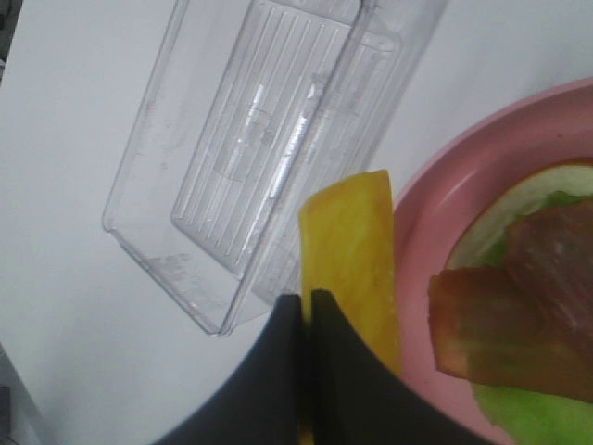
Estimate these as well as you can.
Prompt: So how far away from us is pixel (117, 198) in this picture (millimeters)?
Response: 317 millimeters.

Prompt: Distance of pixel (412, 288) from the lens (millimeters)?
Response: 219 millimeters.

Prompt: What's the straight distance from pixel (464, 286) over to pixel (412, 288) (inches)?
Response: 1.5 inches.

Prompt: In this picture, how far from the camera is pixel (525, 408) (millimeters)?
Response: 177 millimeters.

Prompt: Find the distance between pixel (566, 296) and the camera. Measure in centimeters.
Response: 16.6 centimeters.

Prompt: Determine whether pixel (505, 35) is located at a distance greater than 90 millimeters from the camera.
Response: Yes.

